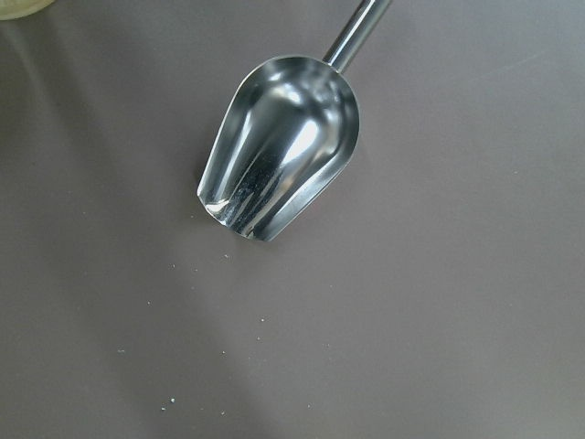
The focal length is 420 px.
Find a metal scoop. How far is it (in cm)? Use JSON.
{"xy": [287, 137], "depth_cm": 32.1}
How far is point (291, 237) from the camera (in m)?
0.354
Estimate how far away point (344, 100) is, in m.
0.307
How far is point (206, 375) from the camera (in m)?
0.358
